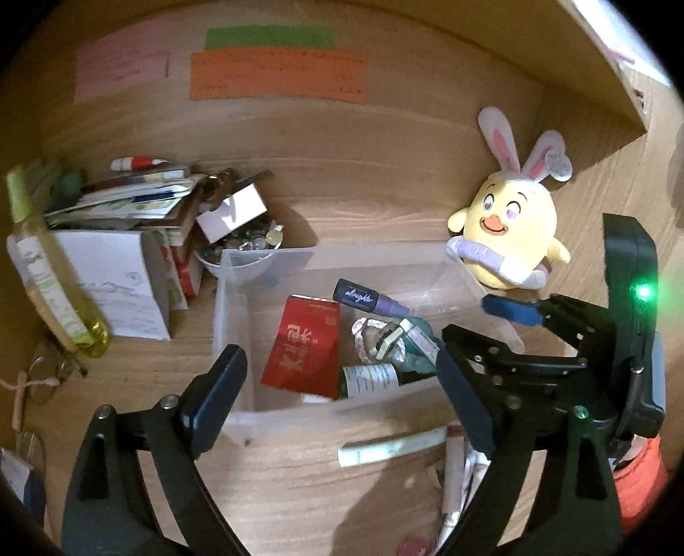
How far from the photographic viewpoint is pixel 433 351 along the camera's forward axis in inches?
9.37

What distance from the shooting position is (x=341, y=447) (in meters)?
0.189

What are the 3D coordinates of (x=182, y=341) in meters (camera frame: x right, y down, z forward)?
(-0.169, 0.069, 0.237)

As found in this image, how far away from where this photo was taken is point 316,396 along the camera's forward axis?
0.166 meters

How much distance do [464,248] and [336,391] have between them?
275mm

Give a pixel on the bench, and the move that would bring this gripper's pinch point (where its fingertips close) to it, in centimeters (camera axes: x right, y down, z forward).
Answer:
(299, 492), offset (-3.3, 13.4, 2.3)

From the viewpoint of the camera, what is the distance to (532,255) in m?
0.295

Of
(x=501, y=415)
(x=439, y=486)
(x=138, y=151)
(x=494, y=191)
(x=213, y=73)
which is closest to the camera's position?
(x=501, y=415)

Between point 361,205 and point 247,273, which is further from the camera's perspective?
point 361,205

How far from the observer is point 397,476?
0.171 m

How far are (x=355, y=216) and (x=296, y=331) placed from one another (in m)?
0.217

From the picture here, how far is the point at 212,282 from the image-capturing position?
0.307 metres

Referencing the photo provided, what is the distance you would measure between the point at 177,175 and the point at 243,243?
0.109m

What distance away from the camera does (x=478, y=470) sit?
0.155m

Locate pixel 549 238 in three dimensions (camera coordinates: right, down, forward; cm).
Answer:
(29.3, -5.5, 28.3)

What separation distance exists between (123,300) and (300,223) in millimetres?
255

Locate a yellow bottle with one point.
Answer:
(51, 265)

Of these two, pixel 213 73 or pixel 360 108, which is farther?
pixel 360 108

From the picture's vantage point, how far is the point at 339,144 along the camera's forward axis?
305 millimetres

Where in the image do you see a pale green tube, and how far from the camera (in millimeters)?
[391,447], 180 millimeters
